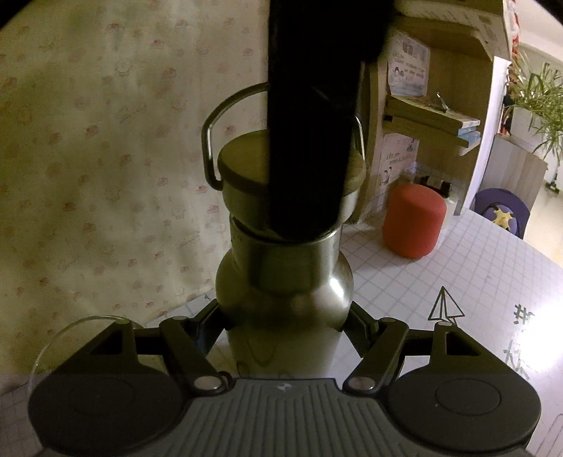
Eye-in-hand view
Operator: what is distance between the steel bottle near <282, 299> and the spot at <305, 320>
If something is missing from the image, reply "null".
Robot: about 1.4 cm
Operator: Estimate the real-world distance between the spot at <383, 76> and the wooden shelf near <446, 138>. If something is missing from the image, reply "null".
Robot: about 11.1 cm
Operator: How far is the red cup from me, looking through this camera? If something is missing from the image, reply "null".
Robot: about 29.3 cm
Operator: At which pixel can you see the table, and how far away, in cm? If something is missing from the image, reply "null".
Robot: <475, 274>, 29.8 cm
Operator: Is the spot at <455, 230> nearer the camera than the spot at <141, 216>, or is it the reverse?
Robot: the spot at <141, 216>
